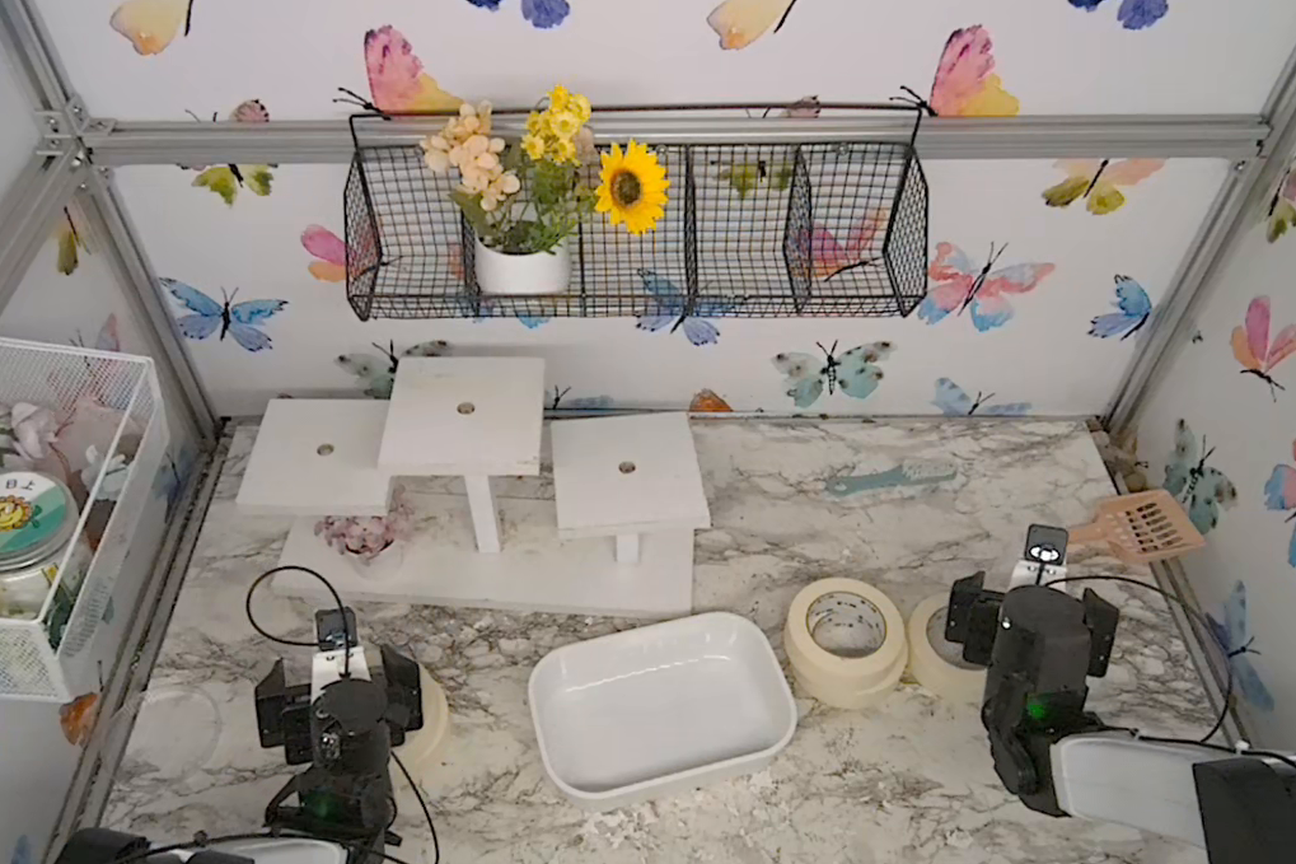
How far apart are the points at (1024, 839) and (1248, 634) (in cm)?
37.1
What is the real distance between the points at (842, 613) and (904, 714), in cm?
11.8
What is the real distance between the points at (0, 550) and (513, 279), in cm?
49.9
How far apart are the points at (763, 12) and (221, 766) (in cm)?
88.5
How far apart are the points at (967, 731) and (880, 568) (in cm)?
20.5
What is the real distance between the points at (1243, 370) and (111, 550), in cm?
110.6
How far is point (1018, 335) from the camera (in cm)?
116.7
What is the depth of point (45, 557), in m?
0.661
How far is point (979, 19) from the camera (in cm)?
89.5
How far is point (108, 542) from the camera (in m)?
0.705
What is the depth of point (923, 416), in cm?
126.5
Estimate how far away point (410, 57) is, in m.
0.915
